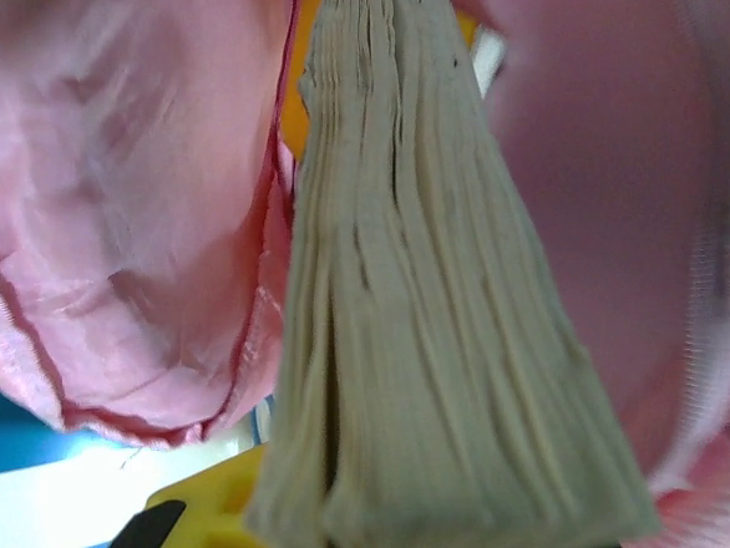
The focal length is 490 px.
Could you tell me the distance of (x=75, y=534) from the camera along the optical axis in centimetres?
61.5

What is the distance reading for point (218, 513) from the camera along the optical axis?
0.061 m

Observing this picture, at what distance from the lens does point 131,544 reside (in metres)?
0.055

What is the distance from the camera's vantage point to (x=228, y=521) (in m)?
0.060

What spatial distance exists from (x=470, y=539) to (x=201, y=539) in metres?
0.032

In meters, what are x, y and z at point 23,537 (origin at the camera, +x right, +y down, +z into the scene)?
(-0.411, 0.316, 0.579)

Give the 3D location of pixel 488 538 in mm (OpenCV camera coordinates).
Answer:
(15, 32, 59)

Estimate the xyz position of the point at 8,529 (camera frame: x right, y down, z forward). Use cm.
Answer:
(-42.2, 30.3, 57.0)

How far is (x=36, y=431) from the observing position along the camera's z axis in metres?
0.602

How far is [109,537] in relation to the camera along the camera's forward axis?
0.640 m

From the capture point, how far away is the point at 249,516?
6.0 cm

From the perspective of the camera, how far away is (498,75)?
0.672 feet

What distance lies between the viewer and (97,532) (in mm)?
632
